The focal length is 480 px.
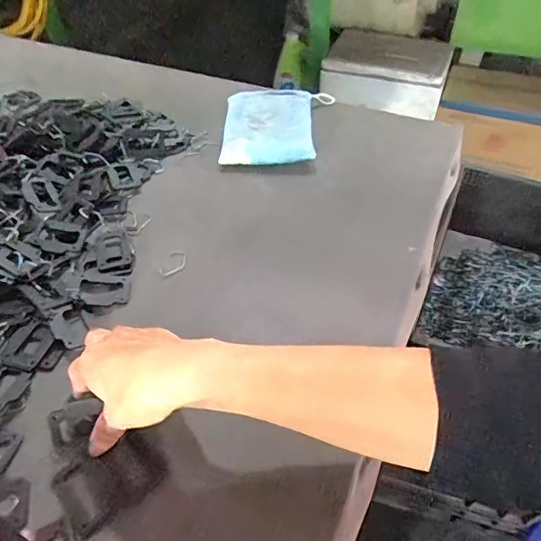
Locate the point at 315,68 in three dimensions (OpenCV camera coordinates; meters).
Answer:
(0.151, -0.678, 1.611)

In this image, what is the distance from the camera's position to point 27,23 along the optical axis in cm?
196.4

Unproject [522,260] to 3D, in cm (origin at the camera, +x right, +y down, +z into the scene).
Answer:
(37.7, -1.6, 72.6)

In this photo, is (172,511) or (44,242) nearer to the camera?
(172,511)

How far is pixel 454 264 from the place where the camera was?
0.73 m

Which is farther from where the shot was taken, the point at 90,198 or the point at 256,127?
the point at 256,127

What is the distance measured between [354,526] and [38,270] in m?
0.36

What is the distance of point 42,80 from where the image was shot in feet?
2.50

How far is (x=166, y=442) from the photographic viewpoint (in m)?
0.36

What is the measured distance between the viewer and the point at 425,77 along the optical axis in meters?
1.55

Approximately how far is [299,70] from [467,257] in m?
1.20

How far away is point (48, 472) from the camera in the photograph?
351 millimetres

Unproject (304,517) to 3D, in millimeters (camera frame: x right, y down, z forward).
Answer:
(22, 165, 325)

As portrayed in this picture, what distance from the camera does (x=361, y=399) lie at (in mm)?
288

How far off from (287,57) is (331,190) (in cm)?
131.7

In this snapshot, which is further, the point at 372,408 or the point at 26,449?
the point at 26,449

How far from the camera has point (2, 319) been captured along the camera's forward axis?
430 mm

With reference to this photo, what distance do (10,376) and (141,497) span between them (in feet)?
0.52

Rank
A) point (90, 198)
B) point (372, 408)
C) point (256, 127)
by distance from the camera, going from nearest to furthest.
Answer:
1. point (372, 408)
2. point (90, 198)
3. point (256, 127)

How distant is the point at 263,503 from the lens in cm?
33.2

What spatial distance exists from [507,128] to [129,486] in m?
1.69

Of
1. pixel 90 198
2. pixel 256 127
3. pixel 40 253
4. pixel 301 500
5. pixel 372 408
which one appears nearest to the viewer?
pixel 372 408

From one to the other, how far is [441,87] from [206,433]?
1.51 meters
